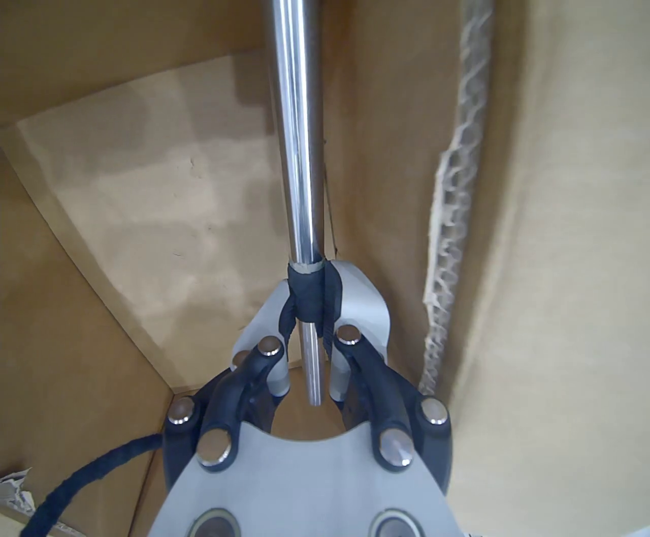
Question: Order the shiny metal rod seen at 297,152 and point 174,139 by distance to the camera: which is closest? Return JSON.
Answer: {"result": "shiny metal rod seen at 297,152"}

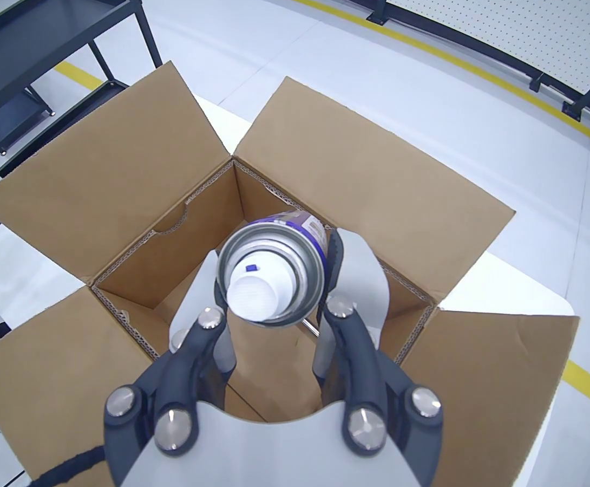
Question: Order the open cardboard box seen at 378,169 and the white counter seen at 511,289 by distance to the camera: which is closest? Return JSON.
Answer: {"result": "open cardboard box"}

